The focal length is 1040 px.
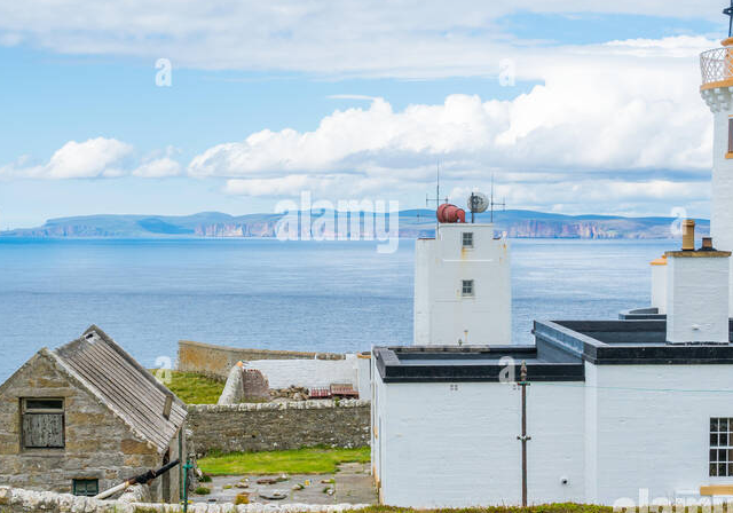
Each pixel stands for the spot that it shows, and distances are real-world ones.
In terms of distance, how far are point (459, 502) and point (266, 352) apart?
41529 millimetres

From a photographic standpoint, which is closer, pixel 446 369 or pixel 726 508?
pixel 726 508

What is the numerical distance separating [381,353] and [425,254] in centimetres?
1472

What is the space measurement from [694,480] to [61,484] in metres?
13.3

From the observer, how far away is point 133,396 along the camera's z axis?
22.6 metres

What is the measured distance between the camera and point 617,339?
27306 mm

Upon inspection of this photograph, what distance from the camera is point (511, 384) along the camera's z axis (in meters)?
22.7

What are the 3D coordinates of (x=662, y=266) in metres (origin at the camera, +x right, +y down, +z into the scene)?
(9.46, 0.33, 33.48)

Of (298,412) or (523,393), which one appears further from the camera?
(298,412)

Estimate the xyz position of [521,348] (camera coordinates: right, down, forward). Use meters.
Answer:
(4.19, 2.51, 28.17)

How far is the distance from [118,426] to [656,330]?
15174mm

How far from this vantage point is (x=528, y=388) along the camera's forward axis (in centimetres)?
2286

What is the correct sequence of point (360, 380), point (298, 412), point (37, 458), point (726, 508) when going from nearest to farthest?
point (726, 508), point (37, 458), point (298, 412), point (360, 380)

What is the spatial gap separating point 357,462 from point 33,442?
46.6 feet

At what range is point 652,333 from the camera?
91.5ft

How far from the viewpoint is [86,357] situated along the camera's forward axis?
22.4 meters

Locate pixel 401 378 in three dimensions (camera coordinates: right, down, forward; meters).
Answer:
(0.75, 2.66, 22.48)

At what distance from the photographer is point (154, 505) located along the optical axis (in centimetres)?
1661

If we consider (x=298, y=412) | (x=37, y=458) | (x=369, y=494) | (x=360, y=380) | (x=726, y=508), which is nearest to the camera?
(x=726, y=508)

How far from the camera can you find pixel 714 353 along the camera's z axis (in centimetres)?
2268

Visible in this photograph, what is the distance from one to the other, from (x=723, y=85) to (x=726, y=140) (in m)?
1.67

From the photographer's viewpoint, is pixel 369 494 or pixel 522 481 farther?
pixel 369 494

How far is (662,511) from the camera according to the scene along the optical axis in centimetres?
1560
